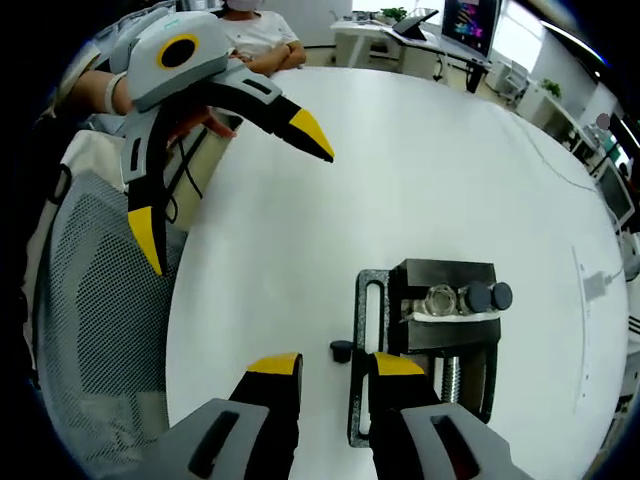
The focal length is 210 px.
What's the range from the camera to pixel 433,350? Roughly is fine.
11 centimetres

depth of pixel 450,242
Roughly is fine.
19 centimetres

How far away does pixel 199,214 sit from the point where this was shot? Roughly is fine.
21 centimetres

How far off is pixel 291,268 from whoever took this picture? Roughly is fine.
18 centimetres

